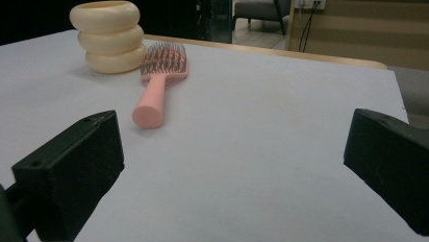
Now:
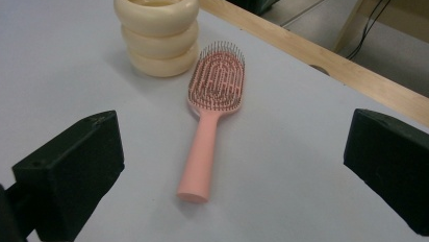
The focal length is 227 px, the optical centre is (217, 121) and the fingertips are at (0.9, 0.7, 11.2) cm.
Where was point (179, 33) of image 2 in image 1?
[126, 30]
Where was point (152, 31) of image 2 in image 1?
[103, 28]
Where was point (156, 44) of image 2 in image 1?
[108, 40]
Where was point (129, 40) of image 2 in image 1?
[85, 43]
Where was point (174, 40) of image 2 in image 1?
[122, 36]
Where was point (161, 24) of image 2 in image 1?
[109, 20]
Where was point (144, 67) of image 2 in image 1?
[101, 66]
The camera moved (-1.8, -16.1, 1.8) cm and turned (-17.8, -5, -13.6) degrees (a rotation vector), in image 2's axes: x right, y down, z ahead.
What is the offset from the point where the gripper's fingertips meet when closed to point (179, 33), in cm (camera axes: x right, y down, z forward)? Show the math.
Same point in image 1: (126, 30)
Lens distortion: small
With the camera's turn undone = (126, 30) rotated by (17.8, 5, 13.6) degrees = (169, -84)
Shift in y = -84 - 33 = -117 px
Pixels from centre = -84 - 121 = -205 px
Depth = (focal length · move down - pixels from centre · move ahead) / shift = (227 · (-16.1) - (-205) · 1.8) / (-117) = (-3654.7 - (-369)) / (-117) = -3285.7 / (-117) = 28.1 cm
Right of the camera = (x - centre x) · depth / focal length = (179 - 217) · 28.1 / 227 = -4.7 cm
Down from the camera = (y - centre y) · depth / focal length = (33 - 121) · 28.1 / 227 = -10.9 cm
Offset = (right, down, depth) - fingertips = (-4.7, -10.9, 28.1) - (0.9, 0.7, 11.2) = (-5.6, -11.6, 16.9) cm
Would closing now pinch that exact spot? no
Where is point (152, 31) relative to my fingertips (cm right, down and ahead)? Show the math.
Same point in image 1: (103, 28)
Lens distortion: small
With the camera's turn undone = (103, 28) rotated by (17.8, 5, 13.6) degrees = (143, -92)
Shift in y = -92 - 31 = -123 px
Pixels from centre = -92 - 121 = -213 px
Depth = (focal length · move down - pixels from centre · move ahead) / shift = (227 · (-16.1) - (-213) · 1.8) / (-123) = (-3654.7 - (-383.4)) / (-123) = -3271.3 / (-123) = 26.6 cm
Right of the camera = (x - centre x) · depth / focal length = (152 - 217) · 26.6 / 227 = -7.6 cm
Down from the camera = (y - centre y) · depth / focal length = (31 - 121) · 26.6 / 227 = -10.5 cm
Offset = (right, down, depth) - fingertips = (-7.6, -10.5, 26.6) - (0.9, 0.7, 11.2) = (-8.5, -11.2, 15.4) cm
Would closing now pinch that exact spot? no
